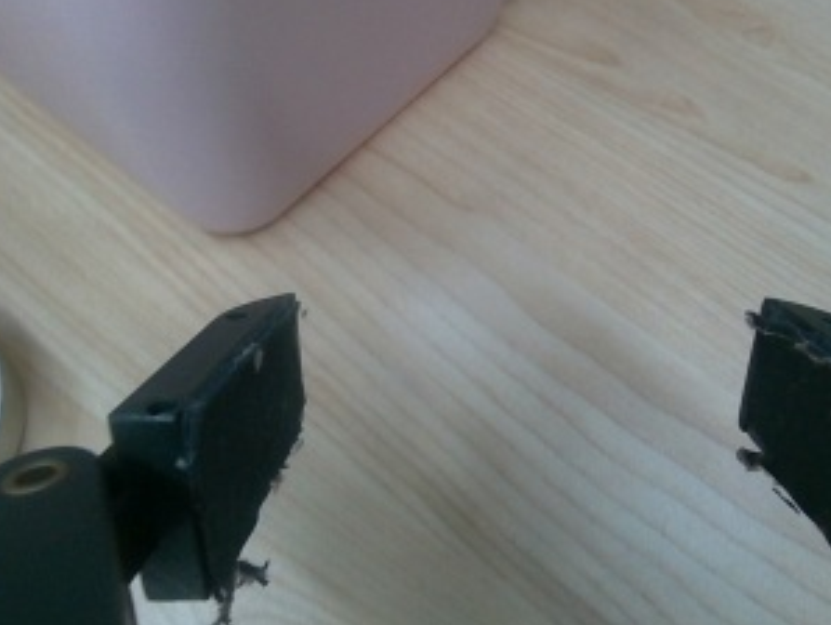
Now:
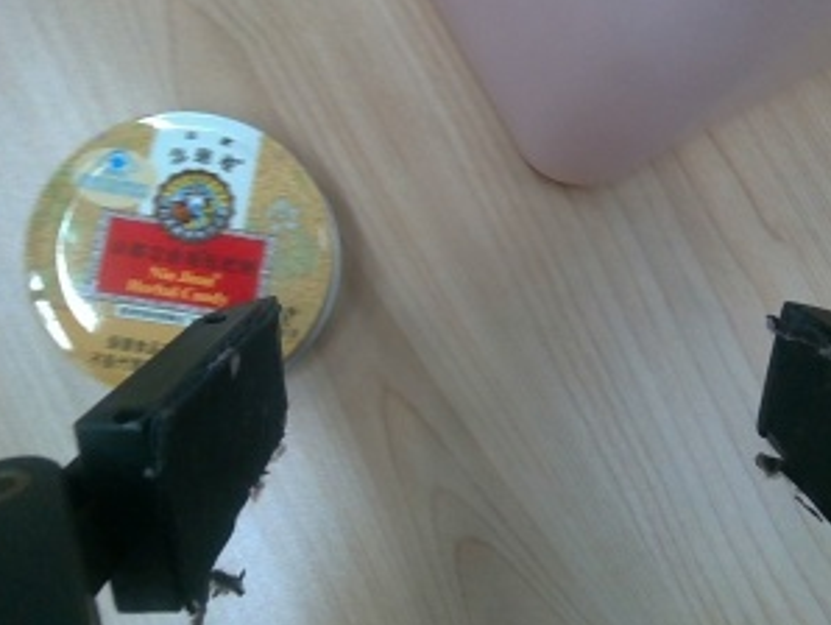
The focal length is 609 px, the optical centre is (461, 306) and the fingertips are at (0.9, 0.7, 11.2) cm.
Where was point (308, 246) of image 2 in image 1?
out of view
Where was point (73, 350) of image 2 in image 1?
out of view
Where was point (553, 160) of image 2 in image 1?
[222, 215]
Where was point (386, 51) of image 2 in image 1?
[39, 186]
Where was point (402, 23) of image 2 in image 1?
[51, 159]
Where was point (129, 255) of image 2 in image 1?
out of view
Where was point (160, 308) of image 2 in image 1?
out of view
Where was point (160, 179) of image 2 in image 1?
out of view
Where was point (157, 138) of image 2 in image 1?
out of view
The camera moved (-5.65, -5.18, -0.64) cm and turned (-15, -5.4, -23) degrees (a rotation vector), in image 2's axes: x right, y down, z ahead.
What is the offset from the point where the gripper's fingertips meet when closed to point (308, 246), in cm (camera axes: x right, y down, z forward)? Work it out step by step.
Same point in image 1: out of view, so can't triangulate
Depth by eye ≈ 14.6 cm
Right of the camera = (x − centre x) × depth ÷ focal length = (308 − 461) × 14.6 ÷ 609 = -3.7 cm
Down from the camera = (y − centre y) × depth ÷ focal length = (246 − 306) × 14.6 ÷ 609 = -1.4 cm
Offset = (right, down, depth) − fingertips = (-3.7, -1.4, 14.6) − (0.9, 0.7, 11.2) = (-4.6, -2.1, 3.4) cm
If I closed now, would that point be between the fingertips? no
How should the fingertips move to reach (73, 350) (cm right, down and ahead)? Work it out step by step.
Same point in image 1: out of view, so can't triangulate
Depth by eye ≈ 13.6 cm
Right of the camera = (x − centre x) × depth ÷ focal length = (73 − 461) × 13.6 ÷ 609 = -8.7 cm
Down from the camera = (y − centre y) × depth ÷ focal length = (350 − 306) × 13.6 ÷ 609 = 1.0 cm
Offset = (right, down, depth) − fingertips = (-8.7, 1.0, 13.6) − (0.9, 0.7, 11.2) = (-9.6, 0.3, 2.4) cm
If I closed now, would that point be between the fingertips? no
